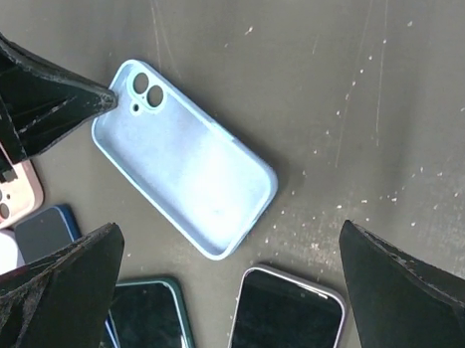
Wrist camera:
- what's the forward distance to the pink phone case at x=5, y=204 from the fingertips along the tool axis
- 13.9cm.
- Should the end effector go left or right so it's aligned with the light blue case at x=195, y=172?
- Left.
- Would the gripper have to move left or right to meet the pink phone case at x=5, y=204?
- Left.
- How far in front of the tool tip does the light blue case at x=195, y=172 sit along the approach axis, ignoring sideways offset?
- 10.2cm.
